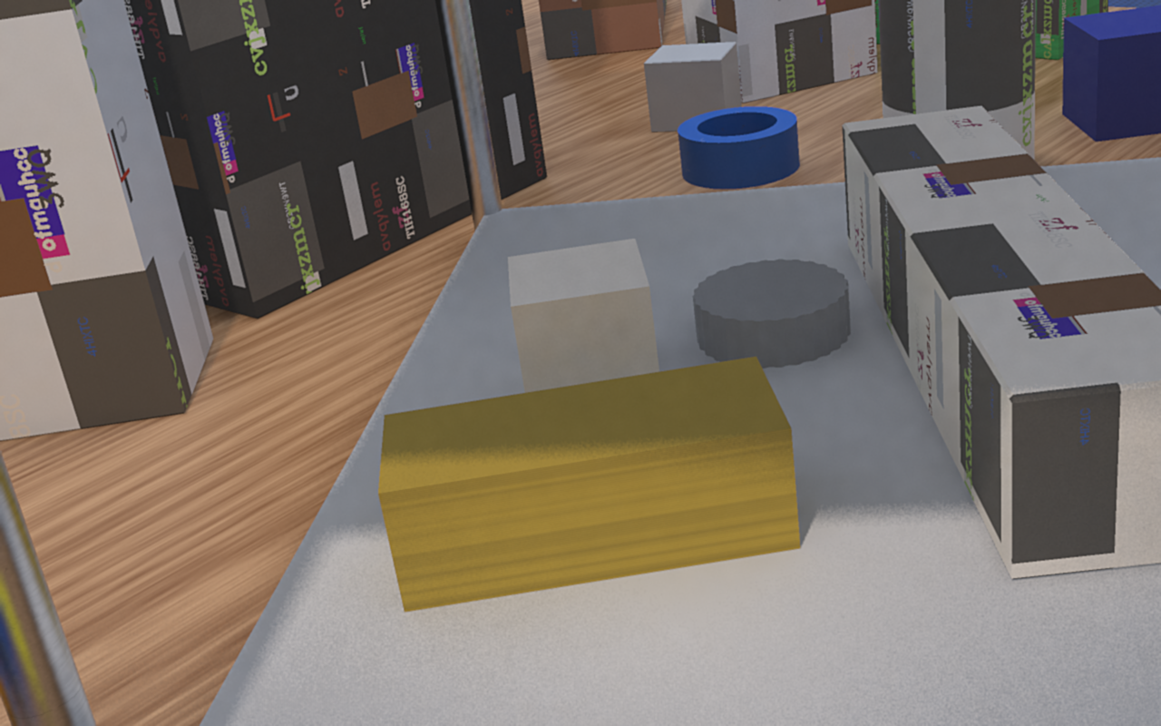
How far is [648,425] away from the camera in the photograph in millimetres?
291

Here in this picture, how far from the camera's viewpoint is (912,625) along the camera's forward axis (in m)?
0.27

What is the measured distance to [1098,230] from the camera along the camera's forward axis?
12.73 inches

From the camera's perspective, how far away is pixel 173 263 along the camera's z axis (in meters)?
0.44

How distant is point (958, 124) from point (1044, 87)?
0.784 ft

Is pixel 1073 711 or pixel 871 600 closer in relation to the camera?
pixel 1073 711

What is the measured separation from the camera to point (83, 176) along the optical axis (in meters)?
0.40

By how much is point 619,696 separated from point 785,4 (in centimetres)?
45.5

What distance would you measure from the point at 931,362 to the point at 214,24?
261 millimetres

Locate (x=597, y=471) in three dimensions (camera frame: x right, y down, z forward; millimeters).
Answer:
(3, 22, 283)

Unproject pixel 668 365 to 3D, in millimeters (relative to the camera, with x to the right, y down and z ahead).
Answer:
(24, 1, 381)

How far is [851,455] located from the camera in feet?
1.07

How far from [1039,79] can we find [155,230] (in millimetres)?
401

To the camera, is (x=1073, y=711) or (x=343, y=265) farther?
(x=343, y=265)

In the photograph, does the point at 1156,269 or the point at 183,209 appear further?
the point at 183,209

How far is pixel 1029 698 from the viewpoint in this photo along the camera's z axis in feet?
0.80

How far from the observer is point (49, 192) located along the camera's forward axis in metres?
0.40
